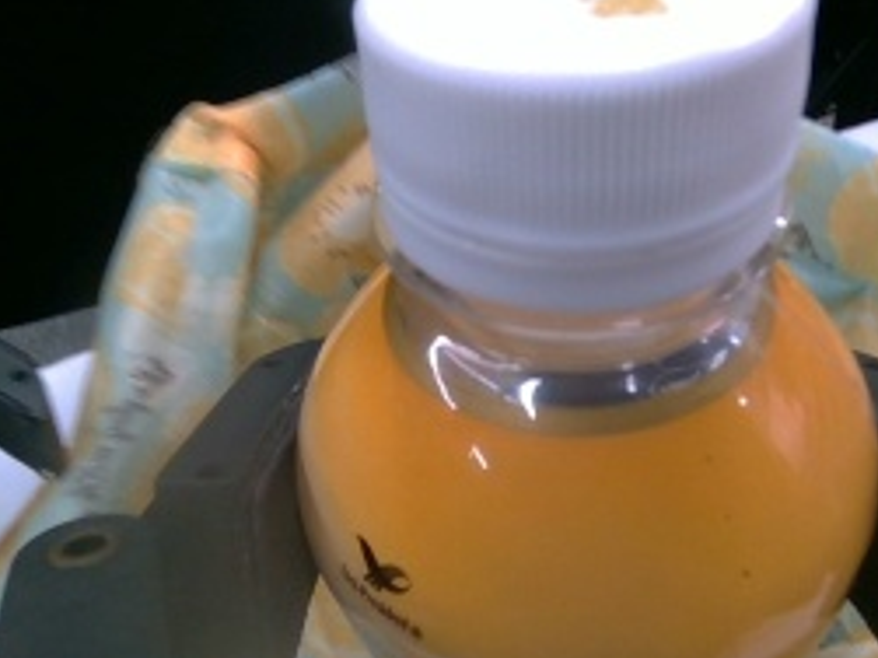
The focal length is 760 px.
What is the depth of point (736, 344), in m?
0.064
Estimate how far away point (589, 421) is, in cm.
6.1
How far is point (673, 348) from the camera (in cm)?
6.1
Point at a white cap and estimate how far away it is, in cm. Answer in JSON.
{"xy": [585, 85], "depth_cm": 4.6}
